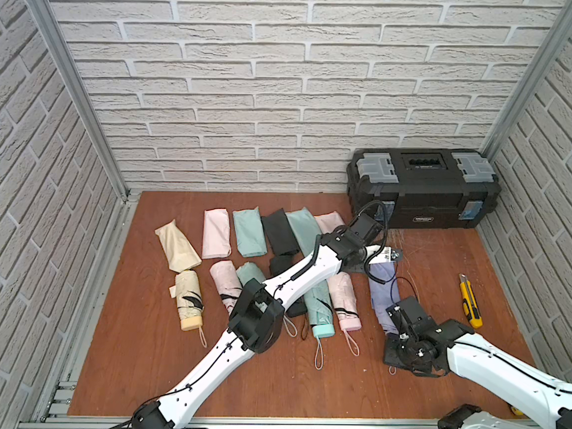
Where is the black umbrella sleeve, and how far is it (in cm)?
(280, 236), 109.8 cm
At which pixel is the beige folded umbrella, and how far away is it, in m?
(186, 291), 0.947 m
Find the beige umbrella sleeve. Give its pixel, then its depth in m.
(180, 254), 1.040 m
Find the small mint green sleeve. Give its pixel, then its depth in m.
(307, 230), 1.121 m
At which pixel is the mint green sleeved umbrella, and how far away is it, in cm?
(248, 229), 111.7 cm
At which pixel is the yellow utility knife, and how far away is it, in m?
(469, 303), 0.956 m
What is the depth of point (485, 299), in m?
0.987
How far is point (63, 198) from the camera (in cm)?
92.6
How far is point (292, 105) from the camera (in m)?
1.029
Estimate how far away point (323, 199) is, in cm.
123.1
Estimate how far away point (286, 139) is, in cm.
111.8
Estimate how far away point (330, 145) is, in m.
1.140
